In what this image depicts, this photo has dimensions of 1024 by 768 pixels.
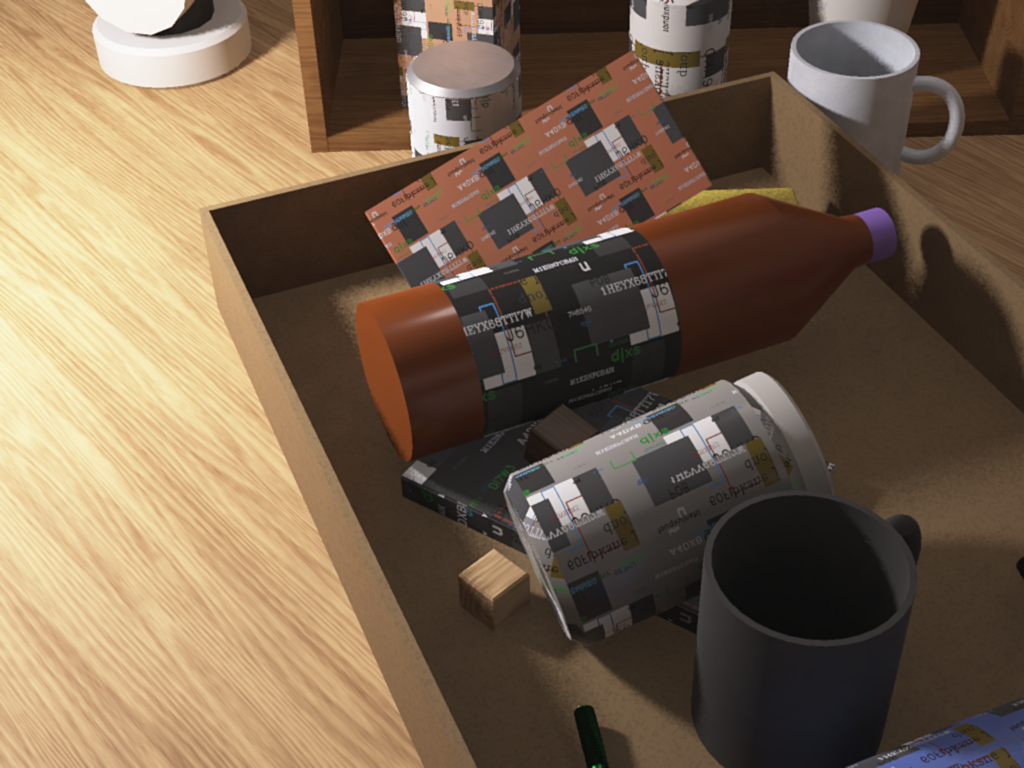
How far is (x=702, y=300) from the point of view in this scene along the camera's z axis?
77.8 cm

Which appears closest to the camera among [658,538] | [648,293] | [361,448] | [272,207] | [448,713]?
[448,713]

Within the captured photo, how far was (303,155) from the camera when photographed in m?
1.07

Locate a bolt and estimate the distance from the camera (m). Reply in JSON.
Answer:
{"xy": [590, 737], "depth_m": 0.653}

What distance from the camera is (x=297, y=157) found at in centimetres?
106.7

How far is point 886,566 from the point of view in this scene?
63.5cm

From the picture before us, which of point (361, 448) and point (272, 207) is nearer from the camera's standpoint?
point (361, 448)

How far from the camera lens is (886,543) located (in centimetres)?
63.0

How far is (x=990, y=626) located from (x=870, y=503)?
0.10m

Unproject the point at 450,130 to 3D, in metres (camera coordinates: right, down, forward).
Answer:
(-0.039, -0.162, 0.930)

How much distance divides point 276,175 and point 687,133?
29.5 centimetres

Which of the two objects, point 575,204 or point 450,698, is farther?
point 575,204

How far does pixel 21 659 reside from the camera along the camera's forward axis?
714mm

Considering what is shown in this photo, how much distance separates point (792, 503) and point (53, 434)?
0.43 m

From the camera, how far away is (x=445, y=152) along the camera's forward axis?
3.033 ft

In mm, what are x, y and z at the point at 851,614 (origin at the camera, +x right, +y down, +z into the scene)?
(157, 106, 674)

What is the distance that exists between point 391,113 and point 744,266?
0.40 metres

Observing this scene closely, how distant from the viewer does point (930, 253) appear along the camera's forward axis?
2.863 feet
